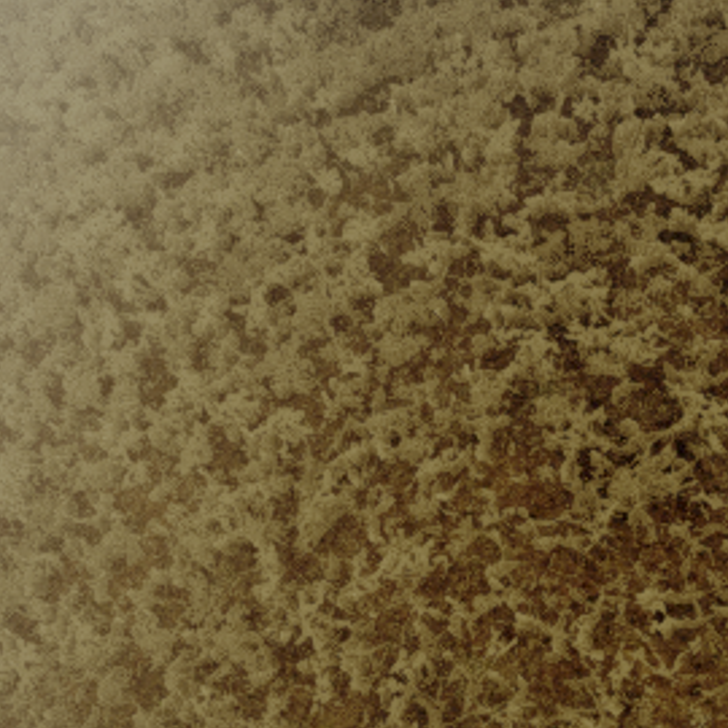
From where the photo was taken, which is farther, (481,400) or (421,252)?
(421,252)

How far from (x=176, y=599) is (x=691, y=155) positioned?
662 centimetres

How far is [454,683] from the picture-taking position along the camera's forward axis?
306 inches

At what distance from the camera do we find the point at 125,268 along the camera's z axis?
10.3m

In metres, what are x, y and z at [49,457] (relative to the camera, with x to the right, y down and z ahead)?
(-3.67, 1.08, 9.62)

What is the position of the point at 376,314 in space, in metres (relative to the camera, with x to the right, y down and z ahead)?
(0.07, -0.52, 8.91)

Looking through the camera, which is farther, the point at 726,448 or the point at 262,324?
the point at 262,324

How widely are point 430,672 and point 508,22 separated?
6.94 m

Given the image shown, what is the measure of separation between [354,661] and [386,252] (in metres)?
4.21

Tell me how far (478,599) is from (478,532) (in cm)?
61

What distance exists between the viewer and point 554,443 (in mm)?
8076

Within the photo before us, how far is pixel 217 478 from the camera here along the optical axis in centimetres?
903

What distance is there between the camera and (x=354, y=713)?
7906 mm

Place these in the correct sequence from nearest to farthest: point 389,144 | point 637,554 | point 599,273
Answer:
1. point 637,554
2. point 599,273
3. point 389,144

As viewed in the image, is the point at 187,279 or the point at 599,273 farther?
the point at 187,279

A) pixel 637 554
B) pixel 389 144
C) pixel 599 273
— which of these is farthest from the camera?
pixel 389 144

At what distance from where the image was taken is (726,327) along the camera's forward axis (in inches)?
322

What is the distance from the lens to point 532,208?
8.97 metres

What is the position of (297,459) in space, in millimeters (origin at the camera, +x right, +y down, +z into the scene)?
(-730, 984, 8955)

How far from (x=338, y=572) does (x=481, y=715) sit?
1.73 metres

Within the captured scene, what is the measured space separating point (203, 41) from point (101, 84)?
5.18 ft

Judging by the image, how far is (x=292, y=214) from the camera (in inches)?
382

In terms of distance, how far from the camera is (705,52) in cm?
899
